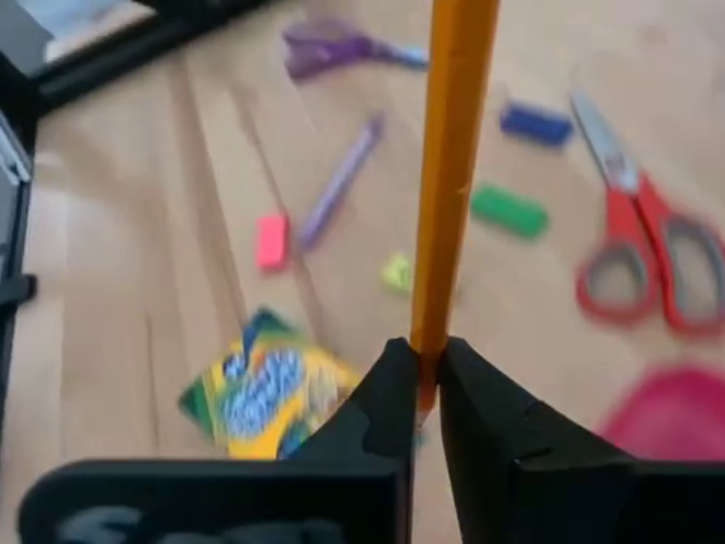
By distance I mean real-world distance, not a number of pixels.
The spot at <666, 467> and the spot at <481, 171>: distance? Close to 312 millimeters.
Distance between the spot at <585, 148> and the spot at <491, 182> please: Just about 64 millimeters.
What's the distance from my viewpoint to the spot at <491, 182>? That's 323 millimeters.
